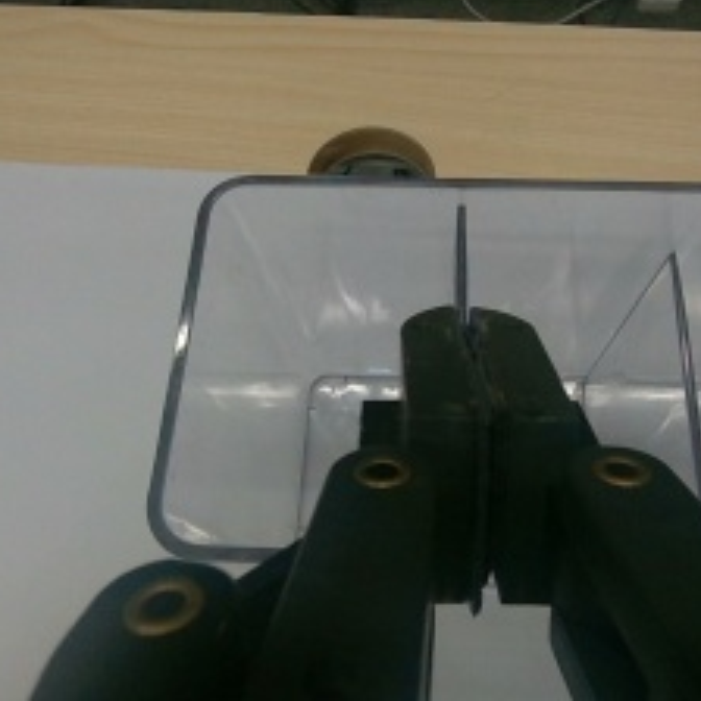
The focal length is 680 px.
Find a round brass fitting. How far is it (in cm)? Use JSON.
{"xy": [370, 154], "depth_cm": 26.8}
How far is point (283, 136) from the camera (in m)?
0.27
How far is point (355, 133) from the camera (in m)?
0.27
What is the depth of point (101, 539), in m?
0.19
